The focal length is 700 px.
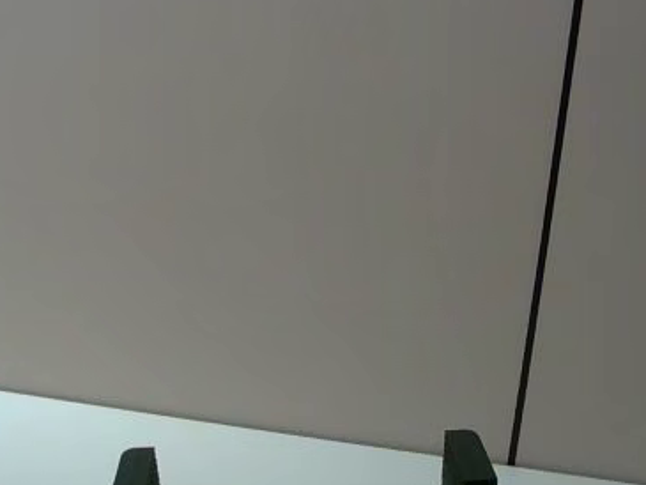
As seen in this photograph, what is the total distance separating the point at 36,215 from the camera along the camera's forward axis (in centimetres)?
44.3

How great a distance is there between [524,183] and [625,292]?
0.081m

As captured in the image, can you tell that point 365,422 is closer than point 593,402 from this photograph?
No

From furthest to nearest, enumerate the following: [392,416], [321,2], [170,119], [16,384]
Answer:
1. [16,384]
2. [392,416]
3. [170,119]
4. [321,2]

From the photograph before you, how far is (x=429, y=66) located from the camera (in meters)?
0.362

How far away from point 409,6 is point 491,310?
0.171 metres

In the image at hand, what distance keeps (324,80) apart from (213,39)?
6.6 cm

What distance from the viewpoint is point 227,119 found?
39.4 cm

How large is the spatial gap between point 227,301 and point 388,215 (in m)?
0.117

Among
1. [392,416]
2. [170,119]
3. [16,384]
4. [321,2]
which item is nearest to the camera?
[321,2]

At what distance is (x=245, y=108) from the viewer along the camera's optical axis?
390 millimetres

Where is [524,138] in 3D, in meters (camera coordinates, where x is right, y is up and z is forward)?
(0.103, 0.053, 0.364)

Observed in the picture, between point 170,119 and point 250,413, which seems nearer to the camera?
point 170,119

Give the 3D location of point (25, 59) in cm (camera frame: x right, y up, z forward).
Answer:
(-17.8, 11.0, 40.8)

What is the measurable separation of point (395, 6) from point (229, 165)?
0.417 ft

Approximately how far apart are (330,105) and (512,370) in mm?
185

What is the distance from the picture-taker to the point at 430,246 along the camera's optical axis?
39.3 centimetres

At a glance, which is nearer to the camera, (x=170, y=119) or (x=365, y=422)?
(x=170, y=119)

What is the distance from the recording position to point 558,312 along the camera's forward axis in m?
0.391

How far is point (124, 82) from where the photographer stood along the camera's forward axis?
1.312ft

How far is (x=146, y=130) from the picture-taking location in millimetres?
407

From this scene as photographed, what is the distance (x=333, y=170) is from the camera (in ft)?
1.282

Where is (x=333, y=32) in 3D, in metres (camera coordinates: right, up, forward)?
(0.005, 0.110, 0.366)
